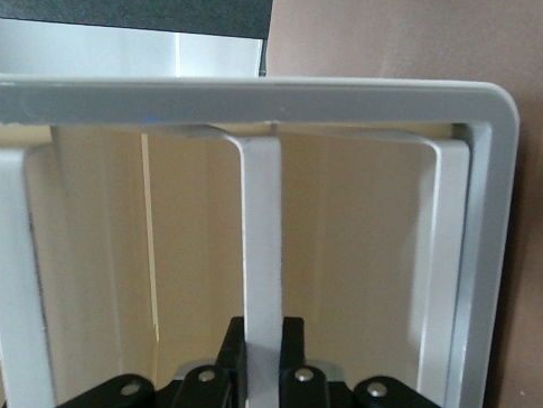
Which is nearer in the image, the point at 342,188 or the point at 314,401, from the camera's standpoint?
the point at 314,401

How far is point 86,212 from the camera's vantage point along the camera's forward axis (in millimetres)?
166

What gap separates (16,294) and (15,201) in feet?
0.08

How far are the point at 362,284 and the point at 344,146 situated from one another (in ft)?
0.24

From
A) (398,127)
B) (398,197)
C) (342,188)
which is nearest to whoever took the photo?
(398,127)

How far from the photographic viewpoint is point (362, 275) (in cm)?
22.4

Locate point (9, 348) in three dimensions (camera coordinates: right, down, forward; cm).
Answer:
(-7.1, 3.9, 12.2)

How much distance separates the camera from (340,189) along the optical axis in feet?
0.78

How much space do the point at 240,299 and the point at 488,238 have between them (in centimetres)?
21.3

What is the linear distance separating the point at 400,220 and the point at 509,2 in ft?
0.30

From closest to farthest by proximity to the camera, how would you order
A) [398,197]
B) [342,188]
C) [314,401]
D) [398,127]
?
[314,401], [398,127], [398,197], [342,188]

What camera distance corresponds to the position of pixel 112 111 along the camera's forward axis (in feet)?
0.37

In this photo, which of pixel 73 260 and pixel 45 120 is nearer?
pixel 45 120

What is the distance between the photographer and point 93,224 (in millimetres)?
174

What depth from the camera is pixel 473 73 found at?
173mm

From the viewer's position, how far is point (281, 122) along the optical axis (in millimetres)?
121

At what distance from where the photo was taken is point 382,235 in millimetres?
198

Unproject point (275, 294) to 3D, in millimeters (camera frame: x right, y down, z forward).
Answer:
(2, 28, 134)

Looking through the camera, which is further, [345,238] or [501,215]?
[345,238]

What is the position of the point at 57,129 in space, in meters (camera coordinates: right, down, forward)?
(-0.065, -0.023, 0.135)

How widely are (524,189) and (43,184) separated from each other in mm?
155

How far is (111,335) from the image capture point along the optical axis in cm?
19.5

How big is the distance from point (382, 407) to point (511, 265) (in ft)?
0.27
